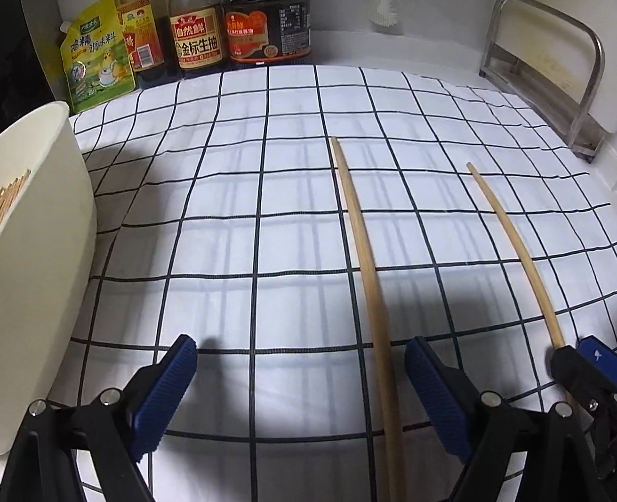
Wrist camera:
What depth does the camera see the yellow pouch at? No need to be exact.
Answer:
Looks like 262 mm.
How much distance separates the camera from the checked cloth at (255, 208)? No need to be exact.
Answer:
Maybe 165 mm.
